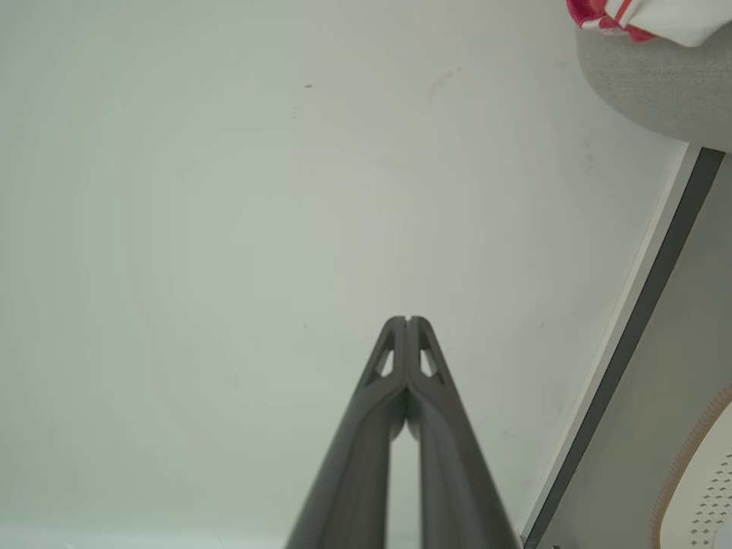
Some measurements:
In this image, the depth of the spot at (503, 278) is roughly 23 in.
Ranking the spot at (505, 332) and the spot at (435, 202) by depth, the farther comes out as the spot at (505, 332).
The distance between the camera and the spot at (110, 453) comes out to 31 in.
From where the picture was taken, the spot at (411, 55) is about 19 in away.
